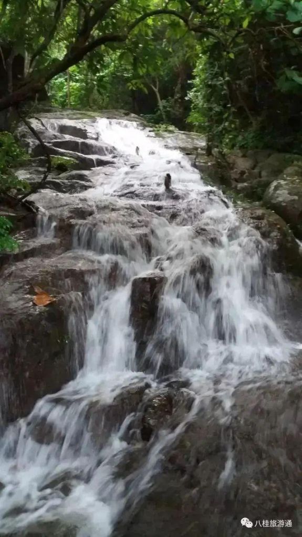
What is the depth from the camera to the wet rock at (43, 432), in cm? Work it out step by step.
Opposite edges: (30, 435), (64, 435)
True span across the line of sight ≈ 32.6 cm
Span in the image = 64 - 30 = 34 px
Focal length ≈ 410 px
Distance = focal length * true span / span in the image = 410 * 32.6 / 34 = 393.1 cm
